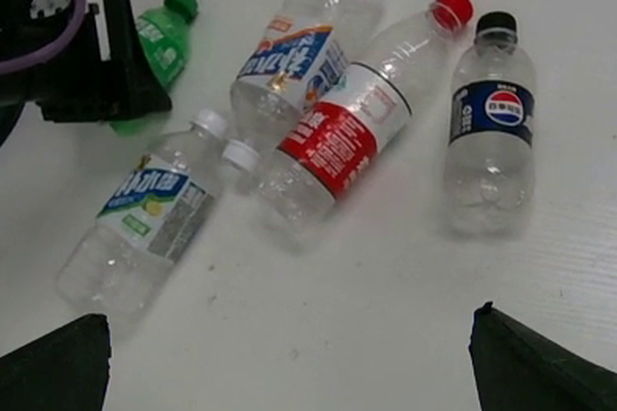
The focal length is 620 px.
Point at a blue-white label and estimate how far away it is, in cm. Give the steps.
Pixel: (485, 106)
Edges: (452, 111), (532, 111)
Size in the image = 532 - 452 = 80 px
True size ≈ 5.3 cm
Distance from the camera = focal length * true size / size in the image = 620 * 5.3 / 80 = 41.1 cm
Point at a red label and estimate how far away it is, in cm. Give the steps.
Pixel: (331, 144)
Edges: (302, 120), (361, 170)
Size in the image = sqrt((361 - 302)^2 + (170 - 120)^2) = 77 px
True size ≈ 5.6 cm
Distance from the camera = focal length * true size / size in the image = 620 * 5.6 / 77 = 45.1 cm
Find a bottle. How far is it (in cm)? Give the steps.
Pixel: (391, 82)
Edges: (340, 80), (397, 132)
Size in the image = sqrt((397 - 340)^2 + (132 - 80)^2) = 77 px
True size ≈ 5.7 cm
Distance from the camera = focal length * true size / size in the image = 620 * 5.7 / 77 = 45.9 cm
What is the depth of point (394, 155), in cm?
49.1
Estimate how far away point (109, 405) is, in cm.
51.7
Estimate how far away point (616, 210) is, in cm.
41.6
